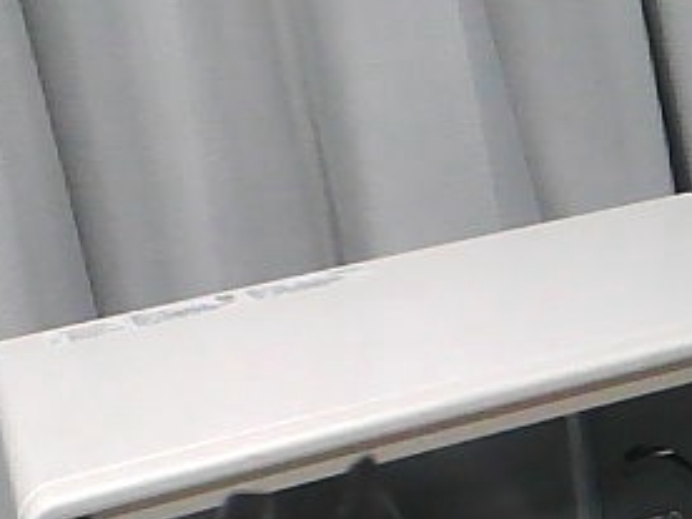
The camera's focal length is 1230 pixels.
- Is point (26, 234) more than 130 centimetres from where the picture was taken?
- no
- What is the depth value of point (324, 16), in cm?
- 71.9 centimetres
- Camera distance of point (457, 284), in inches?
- 20.2 inches
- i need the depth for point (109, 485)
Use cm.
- 34.6 centimetres
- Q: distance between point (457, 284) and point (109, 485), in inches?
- 8.2 inches
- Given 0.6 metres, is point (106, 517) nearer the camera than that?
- yes
